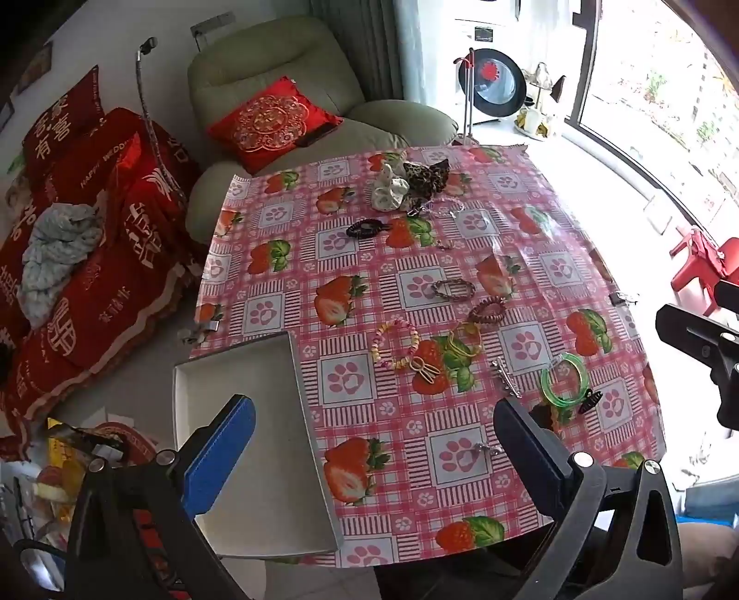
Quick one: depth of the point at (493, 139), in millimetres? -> roughly 1660 mm
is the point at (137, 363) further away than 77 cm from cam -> yep
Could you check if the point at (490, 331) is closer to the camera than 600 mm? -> yep
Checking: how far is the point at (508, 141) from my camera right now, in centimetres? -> roughly 164.0 cm
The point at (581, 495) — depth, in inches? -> roughly 1.9 in
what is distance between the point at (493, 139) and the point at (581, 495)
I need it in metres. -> roughly 2.253 m
